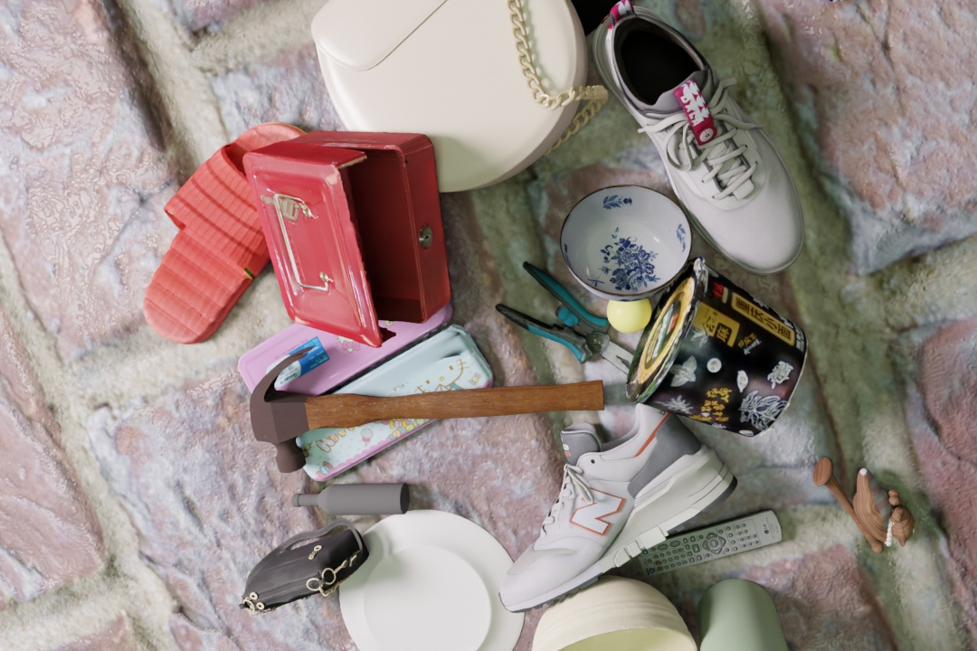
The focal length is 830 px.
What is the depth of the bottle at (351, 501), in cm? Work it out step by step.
Opposite edges: (291, 500), (410, 500)
Physical size parallel to the image plane ≈ 11.5 cm
Size in pixels = 410 - 291 = 119 px
Distance from the camera = focal length * physical size / size in pixels = 830 * 11.5 / 119 = 80.2 cm
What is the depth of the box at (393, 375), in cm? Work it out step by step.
Opposite edges: (296, 444), (471, 337)
Physical size parallel to the image plane ≈ 19.5 cm
Size in pixels = sqrt((471 - 296)^2 + (444 - 337)^2) = 205 px
Distance from the camera = focal length * physical size / size in pixels = 830 * 19.5 / 205 = 79.0 cm
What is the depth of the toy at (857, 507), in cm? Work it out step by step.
Opposite edges: (825, 457), (902, 545)
Physical size parallel to the image plane ≈ 10.6 cm
Size in pixels = sqrt((902 - 825)^2 + (545 - 457)^2) = 117 px
Distance from the camera = focal length * physical size / size in pixels = 830 * 10.6 / 117 = 75.2 cm
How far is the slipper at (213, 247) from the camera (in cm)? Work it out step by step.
Opposite edges: (248, 129), (189, 344)
Physical size parallel to the image plane ≈ 20.6 cm
Size in pixels = sqrt((248 - 189)^2 + (344 - 129)^2) = 223 px
Distance from the camera = focal length * physical size / size in pixels = 830 * 20.6 / 223 = 76.7 cm
